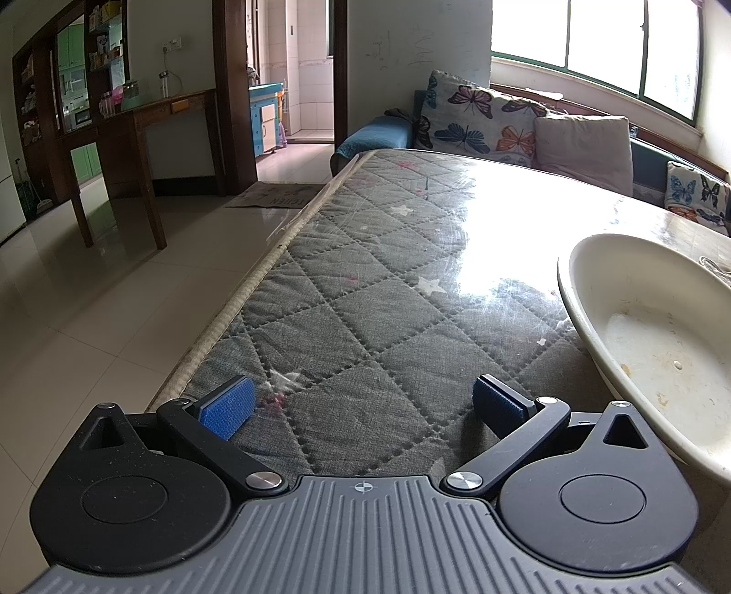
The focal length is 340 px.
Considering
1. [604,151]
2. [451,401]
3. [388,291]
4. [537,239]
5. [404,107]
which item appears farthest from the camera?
[404,107]

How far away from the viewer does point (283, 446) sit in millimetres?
132

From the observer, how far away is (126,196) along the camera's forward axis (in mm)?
2260

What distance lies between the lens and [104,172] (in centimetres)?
218.9

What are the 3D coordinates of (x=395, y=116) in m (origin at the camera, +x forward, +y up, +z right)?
(1.533, 0.920, 0.163)

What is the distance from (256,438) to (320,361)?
0.174 feet

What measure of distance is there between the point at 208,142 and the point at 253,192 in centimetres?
47.9

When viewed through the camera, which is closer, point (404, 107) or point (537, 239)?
point (537, 239)

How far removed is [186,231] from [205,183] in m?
0.565

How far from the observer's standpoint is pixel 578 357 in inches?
6.68

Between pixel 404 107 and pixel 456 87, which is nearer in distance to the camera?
pixel 456 87

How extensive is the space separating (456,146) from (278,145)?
2309mm

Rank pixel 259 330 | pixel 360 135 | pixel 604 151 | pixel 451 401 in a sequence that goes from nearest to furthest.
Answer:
pixel 451 401 → pixel 259 330 → pixel 360 135 → pixel 604 151

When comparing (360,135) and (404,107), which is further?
(404,107)

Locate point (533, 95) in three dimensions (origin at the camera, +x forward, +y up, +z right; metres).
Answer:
(1.506, 1.162, 0.965)

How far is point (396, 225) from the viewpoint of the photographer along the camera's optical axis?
294 mm

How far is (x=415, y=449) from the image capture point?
0.132 metres

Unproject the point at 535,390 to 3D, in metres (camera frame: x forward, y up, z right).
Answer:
(0.153, -0.046, 0.087)

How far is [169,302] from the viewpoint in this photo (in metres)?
1.260

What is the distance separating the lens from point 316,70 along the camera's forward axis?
10.450 feet

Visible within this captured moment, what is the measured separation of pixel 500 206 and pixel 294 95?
12.524 ft

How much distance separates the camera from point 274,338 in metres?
0.183

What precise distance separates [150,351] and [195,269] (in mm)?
513
